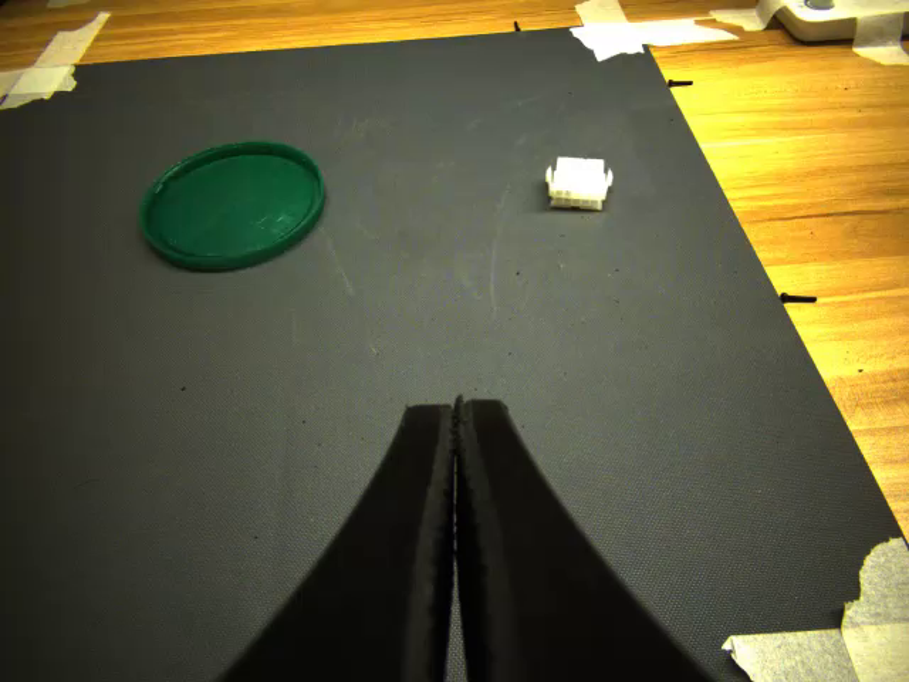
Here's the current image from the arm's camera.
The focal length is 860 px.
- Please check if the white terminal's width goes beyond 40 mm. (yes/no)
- No.
